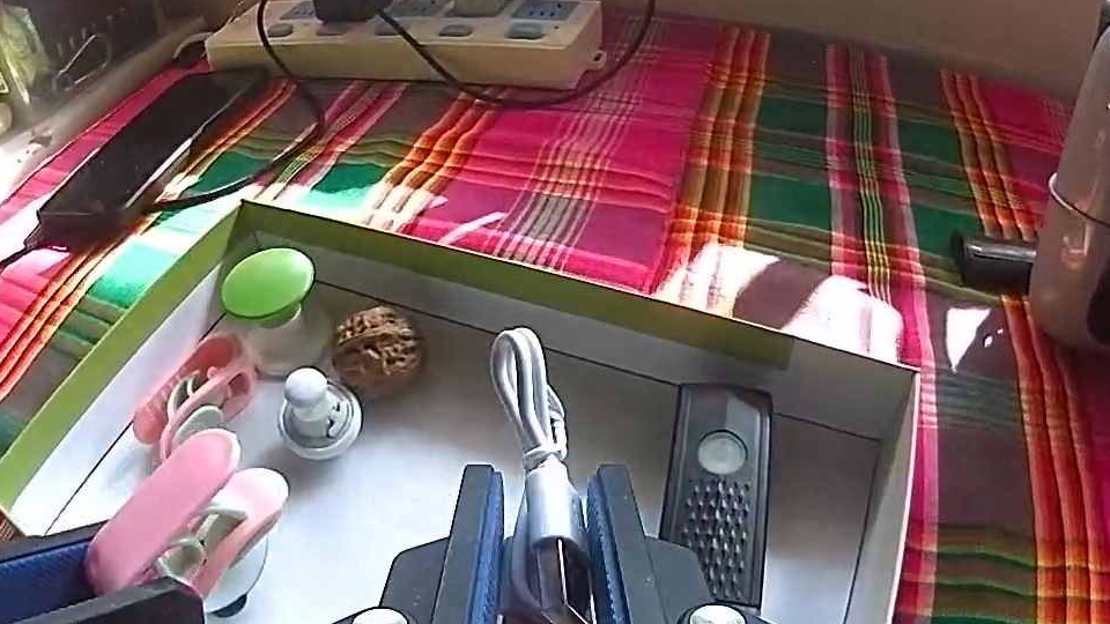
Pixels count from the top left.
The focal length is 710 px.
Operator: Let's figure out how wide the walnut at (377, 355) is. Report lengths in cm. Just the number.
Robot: 2.8
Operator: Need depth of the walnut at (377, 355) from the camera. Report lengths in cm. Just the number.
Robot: 21.1
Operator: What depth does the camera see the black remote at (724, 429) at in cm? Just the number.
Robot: 18.1
